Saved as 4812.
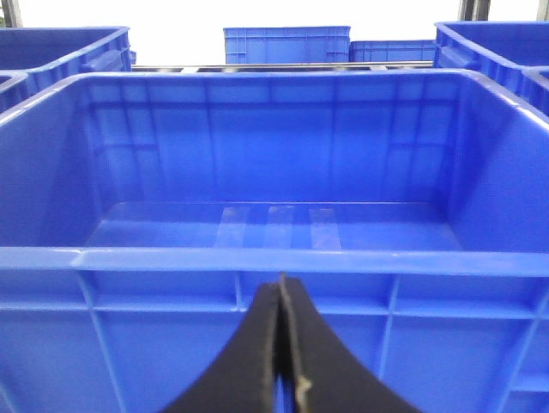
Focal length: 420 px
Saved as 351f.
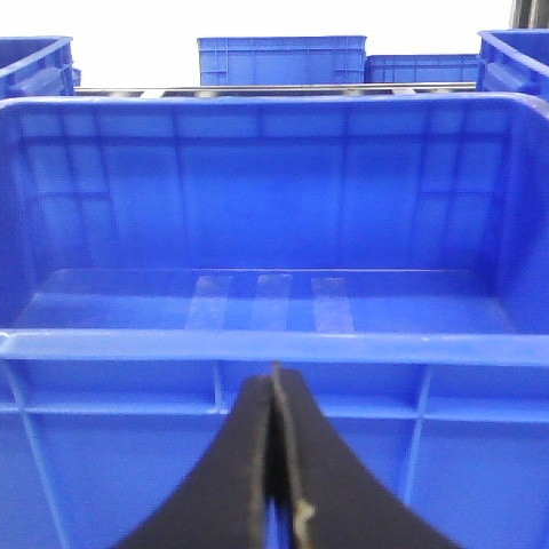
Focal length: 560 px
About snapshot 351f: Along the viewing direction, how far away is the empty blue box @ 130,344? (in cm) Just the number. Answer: 18.5
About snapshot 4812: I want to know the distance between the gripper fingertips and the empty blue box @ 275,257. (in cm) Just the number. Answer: 6.7
